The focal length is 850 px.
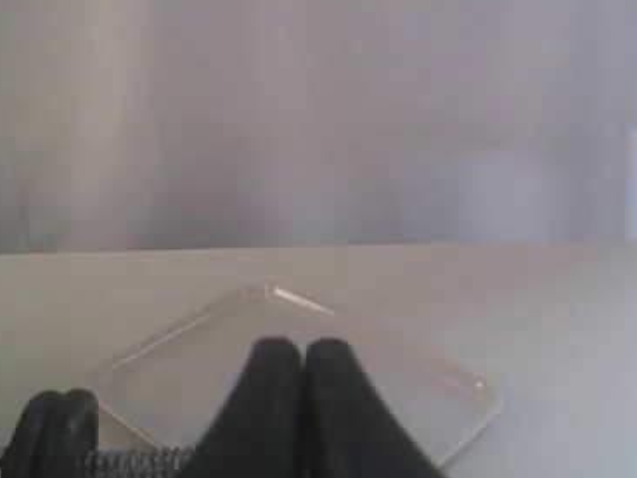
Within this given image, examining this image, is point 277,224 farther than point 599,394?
Yes

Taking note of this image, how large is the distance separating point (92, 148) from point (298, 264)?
24.1cm

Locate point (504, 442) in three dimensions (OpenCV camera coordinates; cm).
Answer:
(11.9, 12.9, 56.6)

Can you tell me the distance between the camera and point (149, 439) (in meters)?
0.581

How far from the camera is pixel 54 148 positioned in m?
0.841

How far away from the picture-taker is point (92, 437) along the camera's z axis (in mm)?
491

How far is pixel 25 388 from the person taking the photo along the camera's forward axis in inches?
25.10

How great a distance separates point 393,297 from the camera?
733 mm

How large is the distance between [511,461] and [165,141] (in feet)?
1.486

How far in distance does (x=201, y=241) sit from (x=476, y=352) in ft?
1.109

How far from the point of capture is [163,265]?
2.616 ft

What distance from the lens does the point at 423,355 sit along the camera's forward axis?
0.647 meters

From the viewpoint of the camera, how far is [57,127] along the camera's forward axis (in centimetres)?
83.0

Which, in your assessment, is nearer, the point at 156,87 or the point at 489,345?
the point at 489,345

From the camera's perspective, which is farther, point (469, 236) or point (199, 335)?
point (469, 236)

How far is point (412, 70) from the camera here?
0.783m

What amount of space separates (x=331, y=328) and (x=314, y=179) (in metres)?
0.198

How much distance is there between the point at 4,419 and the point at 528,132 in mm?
516

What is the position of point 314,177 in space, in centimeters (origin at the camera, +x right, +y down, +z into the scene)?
(-0.4, -6.1, 84.0)

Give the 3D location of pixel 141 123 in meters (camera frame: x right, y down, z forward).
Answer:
(-0.174, -0.112, 0.823)

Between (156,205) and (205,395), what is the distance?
295mm
